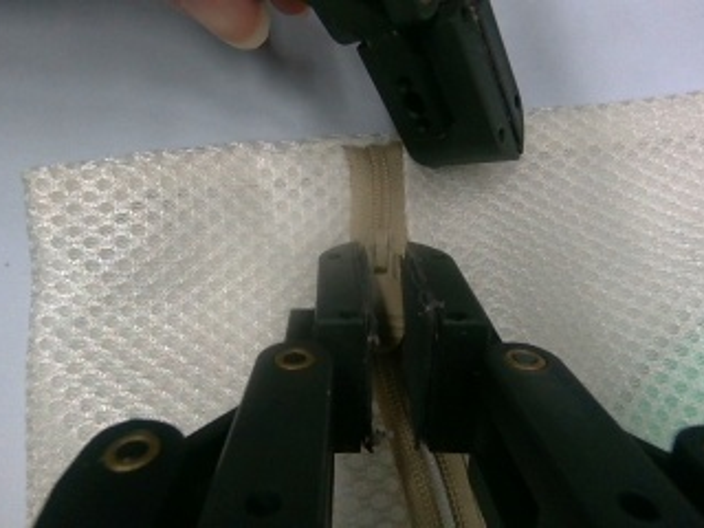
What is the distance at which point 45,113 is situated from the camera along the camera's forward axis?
0.420 feet

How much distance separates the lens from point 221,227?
117mm

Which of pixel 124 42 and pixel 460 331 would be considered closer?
pixel 460 331

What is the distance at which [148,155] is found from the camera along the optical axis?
12.3 cm

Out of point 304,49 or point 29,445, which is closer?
point 29,445

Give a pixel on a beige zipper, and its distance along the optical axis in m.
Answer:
(386,181), 0.121 m

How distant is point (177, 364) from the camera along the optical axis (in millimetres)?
108

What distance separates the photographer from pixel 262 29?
11.3 cm

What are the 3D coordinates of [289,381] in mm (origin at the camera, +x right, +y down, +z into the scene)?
(-8, 16, 64)

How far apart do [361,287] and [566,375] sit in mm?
34

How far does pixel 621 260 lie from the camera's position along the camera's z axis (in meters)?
0.125

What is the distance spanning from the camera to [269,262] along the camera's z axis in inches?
4.61

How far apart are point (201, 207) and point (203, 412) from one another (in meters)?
0.049

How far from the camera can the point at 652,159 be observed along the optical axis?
5.30 inches

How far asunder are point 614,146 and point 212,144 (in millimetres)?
112

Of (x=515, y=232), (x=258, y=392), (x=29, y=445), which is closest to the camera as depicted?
(x=258, y=392)

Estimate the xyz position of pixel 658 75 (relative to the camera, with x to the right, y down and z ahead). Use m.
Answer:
(0.093, -0.057, 0.147)

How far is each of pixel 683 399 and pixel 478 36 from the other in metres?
0.095
